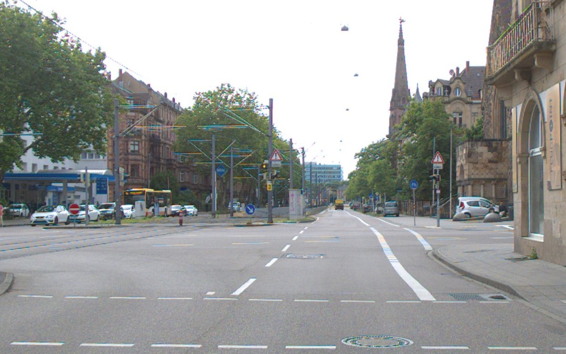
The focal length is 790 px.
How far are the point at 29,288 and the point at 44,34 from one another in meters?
65.6

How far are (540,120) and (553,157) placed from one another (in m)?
2.20

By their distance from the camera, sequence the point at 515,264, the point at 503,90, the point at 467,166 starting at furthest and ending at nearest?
1. the point at 467,166
2. the point at 503,90
3. the point at 515,264

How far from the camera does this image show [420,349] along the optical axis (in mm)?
7875

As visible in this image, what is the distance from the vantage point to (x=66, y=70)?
236 ft

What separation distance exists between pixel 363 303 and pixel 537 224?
10388 millimetres

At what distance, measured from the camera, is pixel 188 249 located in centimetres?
2462

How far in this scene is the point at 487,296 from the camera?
12.6 metres

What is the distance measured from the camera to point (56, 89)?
237 ft

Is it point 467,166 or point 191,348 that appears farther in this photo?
point 467,166

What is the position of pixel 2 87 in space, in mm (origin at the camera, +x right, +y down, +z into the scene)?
(-23306, -7078, 68911)

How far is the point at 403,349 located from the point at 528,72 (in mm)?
13245

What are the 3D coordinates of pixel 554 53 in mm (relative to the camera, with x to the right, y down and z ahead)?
(6094, -2649, 17405)

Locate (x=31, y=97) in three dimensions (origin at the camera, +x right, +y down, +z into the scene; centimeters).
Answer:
(-2220, -667, 7291)

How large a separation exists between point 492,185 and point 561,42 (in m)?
55.8

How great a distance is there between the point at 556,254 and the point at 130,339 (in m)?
11.7

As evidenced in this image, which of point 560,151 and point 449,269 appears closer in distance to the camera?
point 560,151

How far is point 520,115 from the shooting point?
20585mm

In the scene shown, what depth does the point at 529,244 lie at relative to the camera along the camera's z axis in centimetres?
1971

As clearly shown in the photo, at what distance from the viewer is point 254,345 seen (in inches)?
319

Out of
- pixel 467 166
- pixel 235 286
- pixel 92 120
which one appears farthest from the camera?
pixel 92 120

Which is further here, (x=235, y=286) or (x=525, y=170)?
(x=525, y=170)

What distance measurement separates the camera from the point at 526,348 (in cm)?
792
